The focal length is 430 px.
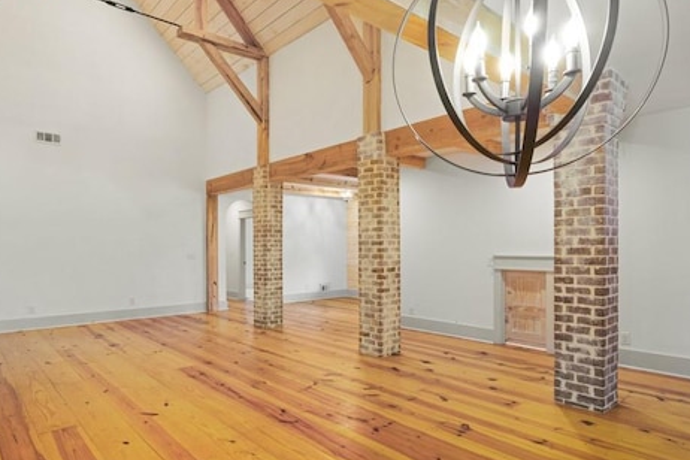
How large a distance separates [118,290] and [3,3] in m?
4.65

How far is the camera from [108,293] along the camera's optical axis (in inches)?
274

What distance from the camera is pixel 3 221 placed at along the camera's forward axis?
19.6 feet

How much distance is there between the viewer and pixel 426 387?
385 cm

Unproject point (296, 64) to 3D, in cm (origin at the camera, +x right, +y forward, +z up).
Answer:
(-73, 631, 235)

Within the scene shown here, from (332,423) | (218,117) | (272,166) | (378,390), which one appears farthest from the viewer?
(218,117)

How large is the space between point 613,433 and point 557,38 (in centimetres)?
263

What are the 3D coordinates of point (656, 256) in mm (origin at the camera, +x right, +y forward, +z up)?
(2997, 4562, -272)

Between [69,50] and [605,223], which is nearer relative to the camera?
[605,223]

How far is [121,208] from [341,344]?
457 centimetres

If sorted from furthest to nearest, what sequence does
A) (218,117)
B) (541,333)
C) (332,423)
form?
(218,117) → (541,333) → (332,423)

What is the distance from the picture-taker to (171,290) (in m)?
7.73

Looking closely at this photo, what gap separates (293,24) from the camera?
20.3 ft

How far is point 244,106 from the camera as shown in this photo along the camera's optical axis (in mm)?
7182

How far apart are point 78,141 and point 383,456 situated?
6.86m

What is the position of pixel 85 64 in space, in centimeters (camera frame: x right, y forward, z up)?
(-431, 694, 273)

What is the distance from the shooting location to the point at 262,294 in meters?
6.57

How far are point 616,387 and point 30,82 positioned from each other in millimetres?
8281

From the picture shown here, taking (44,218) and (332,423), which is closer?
(332,423)

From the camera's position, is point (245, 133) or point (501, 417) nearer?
point (501, 417)

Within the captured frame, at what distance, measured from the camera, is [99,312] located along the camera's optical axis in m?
6.80

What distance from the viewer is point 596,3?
267 cm

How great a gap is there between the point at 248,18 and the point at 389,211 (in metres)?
3.93
